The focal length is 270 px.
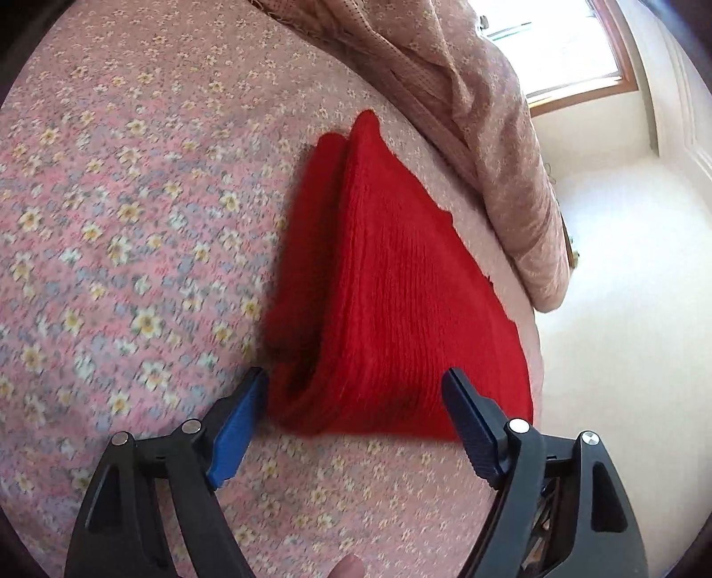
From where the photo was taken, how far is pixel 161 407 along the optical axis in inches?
2.89

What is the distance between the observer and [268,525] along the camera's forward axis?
0.293 feet

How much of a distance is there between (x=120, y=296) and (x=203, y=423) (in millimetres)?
54

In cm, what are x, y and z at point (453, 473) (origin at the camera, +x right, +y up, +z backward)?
(9.9, -17.7, -22.2)

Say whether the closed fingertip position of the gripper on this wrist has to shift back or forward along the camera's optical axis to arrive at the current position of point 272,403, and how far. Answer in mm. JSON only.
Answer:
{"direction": "back", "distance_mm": 24}

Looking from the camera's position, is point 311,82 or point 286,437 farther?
point 311,82

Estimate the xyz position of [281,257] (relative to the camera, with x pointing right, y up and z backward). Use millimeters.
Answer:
(-38, 21, -134)

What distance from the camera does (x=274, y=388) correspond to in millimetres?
109

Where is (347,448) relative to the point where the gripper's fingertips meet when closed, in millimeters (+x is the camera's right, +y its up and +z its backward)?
(-4, -51, -8)

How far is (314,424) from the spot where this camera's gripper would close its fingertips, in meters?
0.035

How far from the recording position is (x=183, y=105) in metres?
0.098

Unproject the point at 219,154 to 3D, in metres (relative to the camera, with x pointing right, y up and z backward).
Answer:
(-0.070, 0.074, -0.115)

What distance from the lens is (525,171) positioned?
35.4 centimetres

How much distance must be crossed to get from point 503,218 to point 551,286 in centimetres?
42.3

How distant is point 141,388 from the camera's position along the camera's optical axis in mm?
70

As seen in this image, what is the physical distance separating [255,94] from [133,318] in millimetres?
159

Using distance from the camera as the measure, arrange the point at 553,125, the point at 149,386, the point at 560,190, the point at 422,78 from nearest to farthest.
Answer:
the point at 149,386
the point at 422,78
the point at 553,125
the point at 560,190

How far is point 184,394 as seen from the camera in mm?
82

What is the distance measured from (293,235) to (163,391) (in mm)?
97

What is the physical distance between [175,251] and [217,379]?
5.4cm

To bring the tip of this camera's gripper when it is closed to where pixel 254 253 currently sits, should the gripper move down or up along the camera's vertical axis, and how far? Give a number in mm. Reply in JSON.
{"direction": "up", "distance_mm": 56}

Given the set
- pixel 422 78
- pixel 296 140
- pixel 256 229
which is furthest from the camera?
pixel 422 78

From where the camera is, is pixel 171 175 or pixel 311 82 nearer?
pixel 171 175

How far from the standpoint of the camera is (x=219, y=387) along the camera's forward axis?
3.67 inches

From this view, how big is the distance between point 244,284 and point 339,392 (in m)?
0.062

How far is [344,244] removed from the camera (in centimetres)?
13.2

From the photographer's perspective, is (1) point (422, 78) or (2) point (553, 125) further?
(2) point (553, 125)
